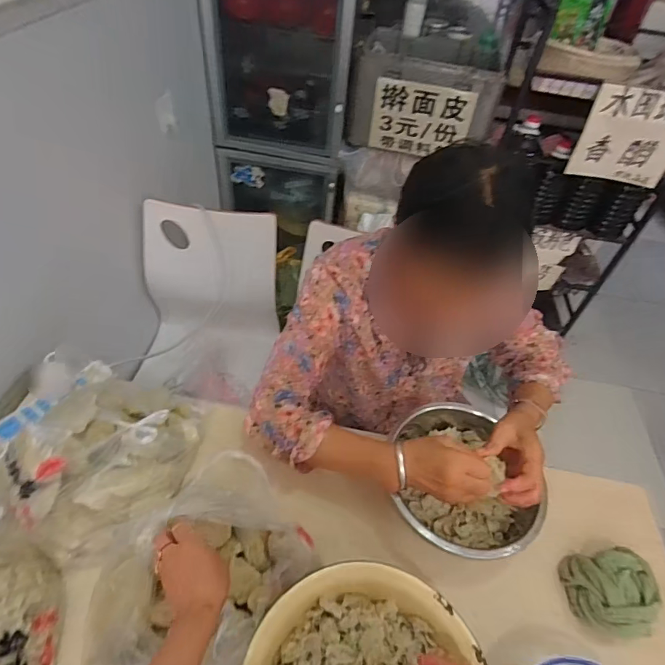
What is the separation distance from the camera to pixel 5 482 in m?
0.592

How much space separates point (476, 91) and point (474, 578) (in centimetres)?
125.6

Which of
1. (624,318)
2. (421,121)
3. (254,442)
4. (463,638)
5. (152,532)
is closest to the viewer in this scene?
(463,638)

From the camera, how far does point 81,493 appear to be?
1.838 ft

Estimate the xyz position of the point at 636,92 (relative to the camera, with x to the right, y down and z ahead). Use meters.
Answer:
(0.835, -0.659, 1.217)

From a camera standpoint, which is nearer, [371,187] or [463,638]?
[463,638]

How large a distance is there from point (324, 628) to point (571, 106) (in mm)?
1457

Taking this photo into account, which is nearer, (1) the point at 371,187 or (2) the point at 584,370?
(1) the point at 371,187

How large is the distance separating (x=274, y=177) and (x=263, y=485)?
4.180ft

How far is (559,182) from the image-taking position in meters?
1.470

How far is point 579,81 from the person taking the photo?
4.028 ft

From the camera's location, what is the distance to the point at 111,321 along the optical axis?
1.134m

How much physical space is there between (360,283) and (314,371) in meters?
0.167

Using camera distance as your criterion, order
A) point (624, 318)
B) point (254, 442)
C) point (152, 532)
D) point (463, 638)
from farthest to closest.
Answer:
point (624, 318), point (254, 442), point (152, 532), point (463, 638)

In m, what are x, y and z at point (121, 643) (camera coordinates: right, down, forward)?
(-0.245, 0.362, 0.515)

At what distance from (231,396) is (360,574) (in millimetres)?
697

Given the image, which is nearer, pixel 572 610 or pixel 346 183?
pixel 572 610

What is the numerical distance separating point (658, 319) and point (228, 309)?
196.7 centimetres

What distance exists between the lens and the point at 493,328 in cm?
76.3

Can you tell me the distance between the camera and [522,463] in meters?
0.590

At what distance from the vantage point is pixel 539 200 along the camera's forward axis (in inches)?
60.38

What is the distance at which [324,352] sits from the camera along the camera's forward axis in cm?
72.3

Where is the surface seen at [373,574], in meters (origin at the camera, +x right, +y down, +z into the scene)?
(0.052, 0.304, 0.556)
